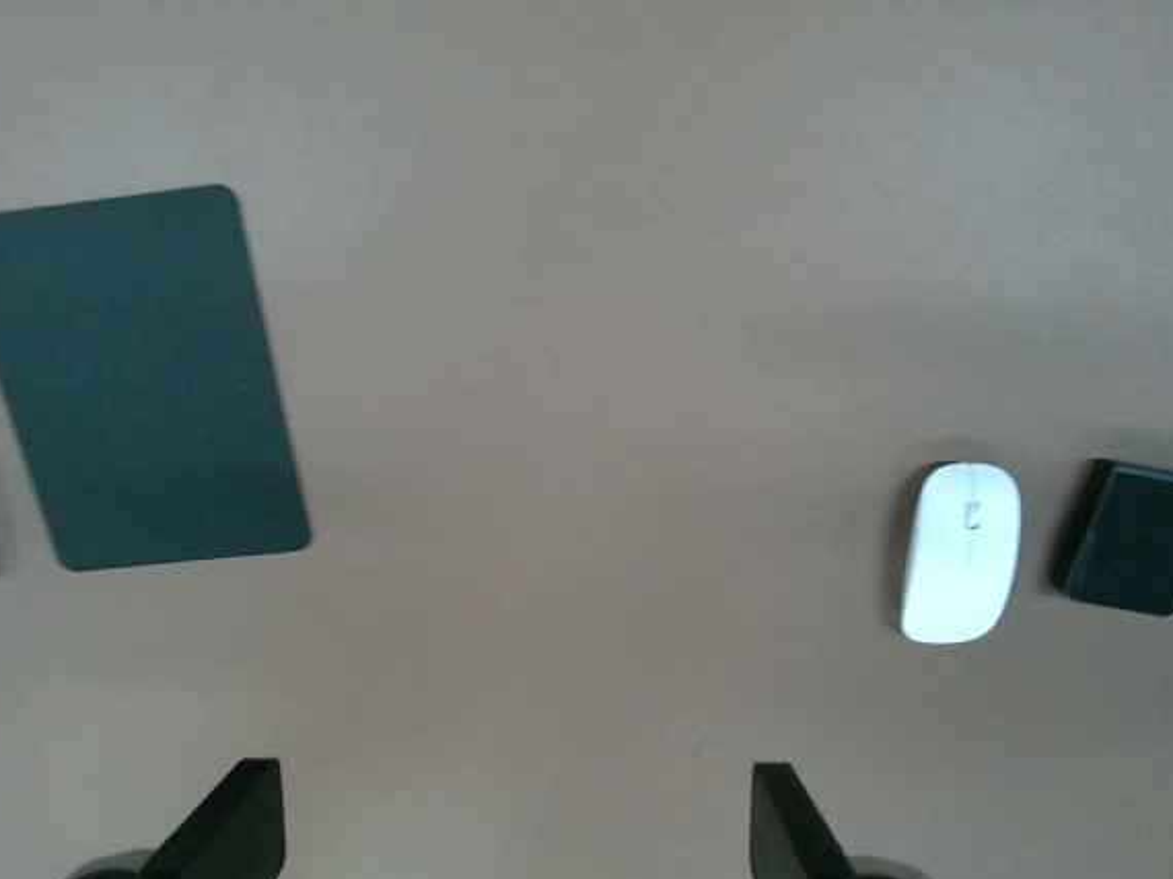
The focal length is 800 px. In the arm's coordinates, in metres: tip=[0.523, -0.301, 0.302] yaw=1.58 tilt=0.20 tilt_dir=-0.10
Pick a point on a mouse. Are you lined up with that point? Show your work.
Mouse: at (964, 552)
Where the gripper would land: (559, 459)
Gap right in the image ≈ 0.227 m
Gap up in the image ≈ -0.050 m
Image right, in the arm's axes = (cos(yaw), sin(yaw)) = (cos(1.58), sin(1.58)) = (-0.009, 1.000)
Image up, in the arm's axes = (-sin(yaw), cos(yaw)) = (-1.000, -0.009)
Move = gap right × image right + gap up × image up = 0.227 × (-0.009, 1.000) + (-0.050) × (-1.000, -0.009) = (0.048, 0.227) m
Goal = tip + move = (0.523, -0.301) + (0.048, 0.227) = (0.571, -0.074) m
Distance to move = √(0.048² + 0.227²) = 0.232 m
Lined up (within 0.02 m)? 0.232 ≥ 0.02, so no
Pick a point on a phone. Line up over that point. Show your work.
Phone: at (1141, 536)
Where the gripper would land: (559, 459)
Gap right in the image ≈ 0.333 m
Gap up in the image ≈ -0.047 m
Image right, in the arm's axes = (cos(yaw), sin(yaw)) = (cos(1.58), sin(1.58)) = (-0.009, 1.000)
Image up, in the arm's axes = (-sin(yaw), cos(yaw)) = (-1.000, -0.009)
Move = gap right × image right + gap up × image up = 0.333 × (-0.009, 1.000) + (-0.047) × (-1.000, -0.009) = (0.044, 0.333) m
Goal = tip + move = (0.523, -0.301) + (0.044, 0.333) = (0.567, 0.032) m
Distance to move = √(0.044² + 0.333²) = 0.336 m
Lined up before moving (within 0.02 m)? 0.336 ≥ 0.02, so no
